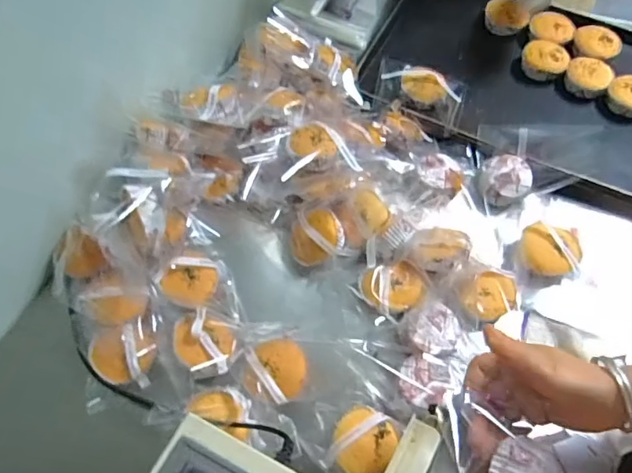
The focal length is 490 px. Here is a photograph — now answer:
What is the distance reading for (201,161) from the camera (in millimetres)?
740

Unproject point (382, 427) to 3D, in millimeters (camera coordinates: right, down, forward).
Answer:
(79, 229, 584)

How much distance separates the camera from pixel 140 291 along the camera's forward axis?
645 millimetres

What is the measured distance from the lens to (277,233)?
726 millimetres

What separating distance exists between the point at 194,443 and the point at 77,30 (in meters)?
1.063

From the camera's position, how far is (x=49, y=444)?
64.6 centimetres

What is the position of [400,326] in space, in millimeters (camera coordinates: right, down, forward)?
(110, 117, 635)

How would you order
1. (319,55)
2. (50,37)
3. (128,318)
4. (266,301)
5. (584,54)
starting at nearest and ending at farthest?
(128,318), (266,301), (319,55), (584,54), (50,37)

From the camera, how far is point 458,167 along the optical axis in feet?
2.517

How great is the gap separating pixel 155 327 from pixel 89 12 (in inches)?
32.59

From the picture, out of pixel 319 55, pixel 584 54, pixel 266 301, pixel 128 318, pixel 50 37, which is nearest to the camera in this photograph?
pixel 128 318

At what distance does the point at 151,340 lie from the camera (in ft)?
2.044

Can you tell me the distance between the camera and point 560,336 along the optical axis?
2.140 feet

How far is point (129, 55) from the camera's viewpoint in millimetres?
1162

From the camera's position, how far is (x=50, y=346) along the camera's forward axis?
683mm

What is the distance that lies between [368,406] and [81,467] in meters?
0.390

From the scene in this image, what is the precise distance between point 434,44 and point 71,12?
0.790 m

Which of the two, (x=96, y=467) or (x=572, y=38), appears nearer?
(x=96, y=467)

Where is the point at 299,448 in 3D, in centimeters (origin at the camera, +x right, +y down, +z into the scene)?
(-2.1, 25.8, 59.3)

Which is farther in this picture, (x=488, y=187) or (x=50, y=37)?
(x=50, y=37)

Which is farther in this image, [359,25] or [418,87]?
[359,25]

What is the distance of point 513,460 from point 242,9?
1048 mm

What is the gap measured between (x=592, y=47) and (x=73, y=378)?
1024 millimetres
